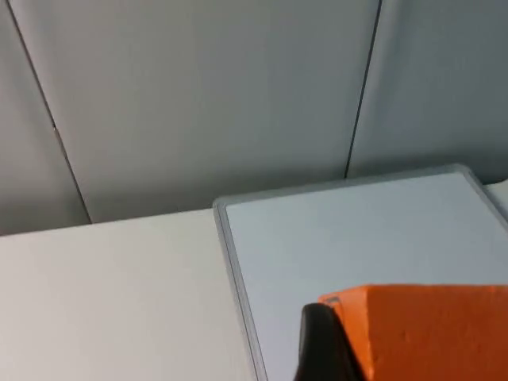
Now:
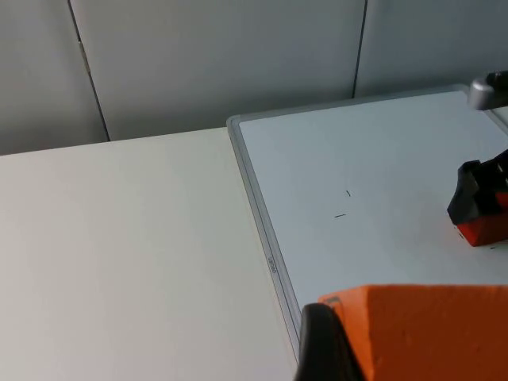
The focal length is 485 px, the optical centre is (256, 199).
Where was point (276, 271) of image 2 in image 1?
out of view
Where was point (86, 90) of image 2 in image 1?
[64, 173]
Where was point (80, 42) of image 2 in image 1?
[55, 128]
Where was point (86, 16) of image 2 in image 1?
[62, 105]
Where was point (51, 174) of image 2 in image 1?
[24, 269]
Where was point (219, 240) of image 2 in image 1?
[202, 361]
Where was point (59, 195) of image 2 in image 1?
[31, 298]
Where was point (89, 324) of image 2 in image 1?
out of view
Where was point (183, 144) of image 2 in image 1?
[167, 231]
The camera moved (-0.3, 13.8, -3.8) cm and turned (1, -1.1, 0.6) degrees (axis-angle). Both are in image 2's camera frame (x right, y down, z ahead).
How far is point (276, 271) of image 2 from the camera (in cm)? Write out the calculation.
In image 1: out of view, so can't triangulate
Depth ≈ 52.9 cm
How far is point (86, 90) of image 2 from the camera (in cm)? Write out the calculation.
In image 1: (64, 173)
Lens distortion: small
Corrected for the turn = (64, 173) rotated by (-1, 1.1, -0.6) degrees = (75, 184)
Parallax in y = 184 - 90 = 94 px
Pixels from centre = 184 - 199 = -15 px
Depth = (focal length · move down - pixels from centre · move ahead) / parallax = (485 · 13.8 - (-15) · (-3.8)) / 94 = (6693 - 57) / 94 = 6636 / 94 = 70.6 cm
